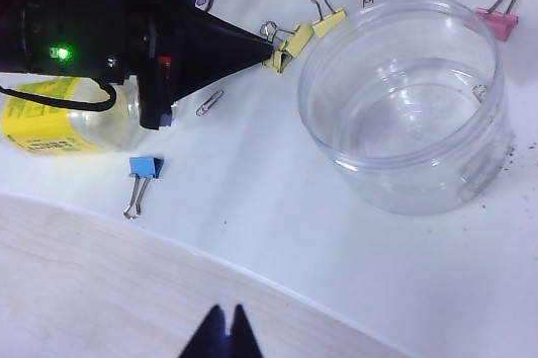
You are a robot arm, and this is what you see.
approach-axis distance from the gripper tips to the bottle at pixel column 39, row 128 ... 9.7 in
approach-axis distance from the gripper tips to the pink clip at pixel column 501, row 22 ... 8.3 in
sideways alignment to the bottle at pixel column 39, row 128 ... left by 7.1 in
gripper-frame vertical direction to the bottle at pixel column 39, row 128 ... down
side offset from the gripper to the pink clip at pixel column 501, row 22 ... right by 5.5 in
